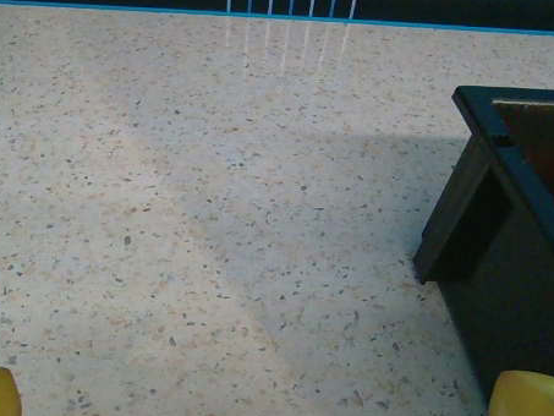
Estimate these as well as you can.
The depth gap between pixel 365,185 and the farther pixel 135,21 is 10.9cm.
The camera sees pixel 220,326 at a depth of 19.2cm.
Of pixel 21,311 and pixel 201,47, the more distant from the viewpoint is pixel 201,47.
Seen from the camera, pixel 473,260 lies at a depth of 18.9cm.
